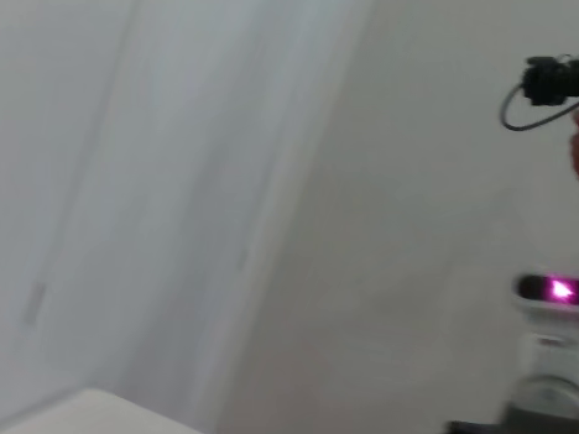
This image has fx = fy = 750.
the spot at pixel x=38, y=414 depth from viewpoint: 75.9 centimetres.
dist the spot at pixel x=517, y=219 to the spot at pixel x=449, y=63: 36.8 centimetres.
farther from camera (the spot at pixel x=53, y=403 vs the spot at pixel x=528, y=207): The spot at pixel x=528, y=207.
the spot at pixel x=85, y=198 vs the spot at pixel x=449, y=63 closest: The spot at pixel x=85, y=198.
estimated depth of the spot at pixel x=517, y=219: 163.9 centimetres.
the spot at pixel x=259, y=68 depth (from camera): 100.8 centimetres.
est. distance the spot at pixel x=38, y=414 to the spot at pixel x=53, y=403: 2.5 centimetres.
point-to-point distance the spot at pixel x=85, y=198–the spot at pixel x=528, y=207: 119.0 centimetres.
